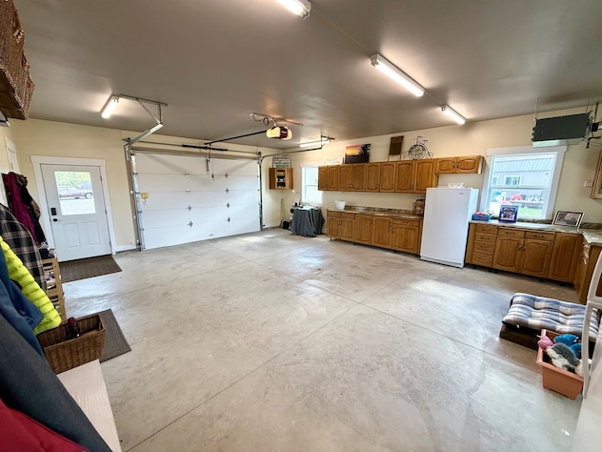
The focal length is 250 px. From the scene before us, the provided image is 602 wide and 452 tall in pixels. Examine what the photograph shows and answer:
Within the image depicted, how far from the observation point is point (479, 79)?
2803 mm

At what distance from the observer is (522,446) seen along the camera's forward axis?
151cm

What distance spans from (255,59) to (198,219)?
525 centimetres

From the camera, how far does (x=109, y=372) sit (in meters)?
2.14

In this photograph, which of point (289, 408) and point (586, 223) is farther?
point (586, 223)

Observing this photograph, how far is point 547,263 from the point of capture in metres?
3.83

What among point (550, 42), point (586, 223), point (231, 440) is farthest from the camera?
point (586, 223)

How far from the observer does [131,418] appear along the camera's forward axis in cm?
172

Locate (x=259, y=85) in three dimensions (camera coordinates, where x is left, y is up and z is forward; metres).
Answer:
(0.50, 1.71, 3.01)

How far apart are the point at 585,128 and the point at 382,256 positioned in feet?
11.4

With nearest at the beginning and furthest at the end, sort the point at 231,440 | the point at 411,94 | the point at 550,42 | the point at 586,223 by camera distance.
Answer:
the point at 231,440 → the point at 550,42 → the point at 411,94 → the point at 586,223

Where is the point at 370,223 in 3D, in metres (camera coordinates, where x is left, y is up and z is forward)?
(-1.68, 0.05, 5.98)

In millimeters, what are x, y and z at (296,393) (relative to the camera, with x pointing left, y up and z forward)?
(31, -1286, 1902)

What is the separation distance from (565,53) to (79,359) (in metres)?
4.74

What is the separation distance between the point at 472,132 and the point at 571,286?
302cm

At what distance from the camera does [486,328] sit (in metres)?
2.70

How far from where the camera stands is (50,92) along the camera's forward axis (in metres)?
3.21

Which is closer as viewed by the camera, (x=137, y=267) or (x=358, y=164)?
(x=137, y=267)

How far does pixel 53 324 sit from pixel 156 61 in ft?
7.95

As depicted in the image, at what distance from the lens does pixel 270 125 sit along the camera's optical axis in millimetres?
4774

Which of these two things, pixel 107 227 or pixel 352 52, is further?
pixel 107 227

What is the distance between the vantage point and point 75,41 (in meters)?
2.09

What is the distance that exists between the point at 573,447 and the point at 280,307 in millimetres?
2550
